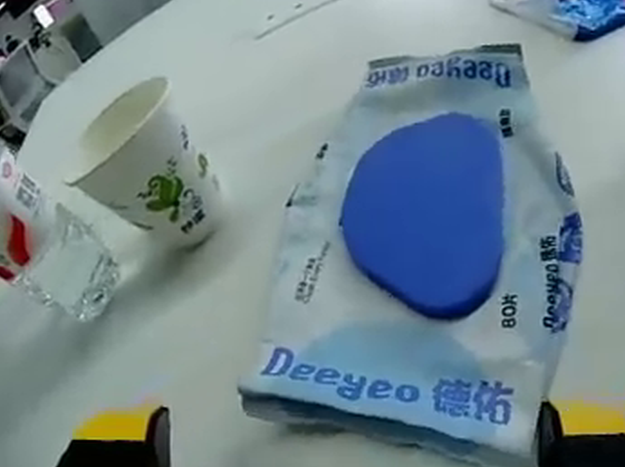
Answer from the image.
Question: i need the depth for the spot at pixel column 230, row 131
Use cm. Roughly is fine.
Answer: 27 cm

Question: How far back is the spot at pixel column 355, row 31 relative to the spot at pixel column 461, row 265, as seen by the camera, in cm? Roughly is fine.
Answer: 16 cm

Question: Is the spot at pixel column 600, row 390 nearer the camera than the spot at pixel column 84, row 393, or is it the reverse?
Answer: the spot at pixel column 600, row 390

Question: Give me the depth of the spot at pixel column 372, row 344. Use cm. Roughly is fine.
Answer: 14 cm

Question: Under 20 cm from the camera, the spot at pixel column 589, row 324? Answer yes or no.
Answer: yes

